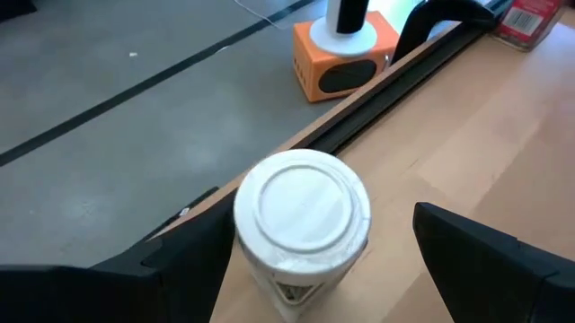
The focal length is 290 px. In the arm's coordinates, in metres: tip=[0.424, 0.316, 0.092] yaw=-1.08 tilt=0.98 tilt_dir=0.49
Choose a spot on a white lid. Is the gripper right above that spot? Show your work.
White lid: pixel (301, 211)
Where the gripper would land: (317, 215)
Error right in the image ≈ -0.006 m
Error up in the image ≈ -0.007 m
Image right, in the arm's axes = (cos(yaw), sin(yaw)) = (cos(-1.08), sin(-1.08)) = (0.471, -0.882)
Image up, in the arm's axes = (-sin(yaw), cos(yaw)) = (0.882, 0.471)
Move = error right × image right + error up × image up = -0.006 × (0.471, -0.882) + (-0.007) × (0.882, 0.471) = (-0.009, 0.002) m
Goal = tip + move = (0.424, 0.316) + (-0.009, 0.002) = (0.415, 0.318) m
Distance to move = √((-0.009)² + 0.002²) = 0.009 m
Lined up (within 0.02 m)? 0.009 < 0.02, so yes
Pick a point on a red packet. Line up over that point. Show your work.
Red packet: pixel (529, 19)
Where the gripper would land: (317, 215)
Error right in the image ≈ 0.228 m
Error up in the image ≈ 0.239 m
Image right, in the arm's axes = (cos(yaw), sin(yaw)) = (cos(-1.08), sin(-1.08)) = (0.471, -0.882)
Image up, in the arm's axes = (-sin(yaw), cos(yaw)) = (0.882, 0.471)
Move = error right × image right + error up × image up = 0.228 × (0.471, -0.882) + 0.239 × (0.882, 0.471) = (0.318, -0.089) m
Goal = tip + move = (0.424, 0.316) + (0.318, -0.089) = (0.742, 0.227) m
Distance to move = √(0.318² + (-0.089)²) = 0.330 m
Lined up before the move (within 0.02 m)? 0.330 ≥ 0.02, so no
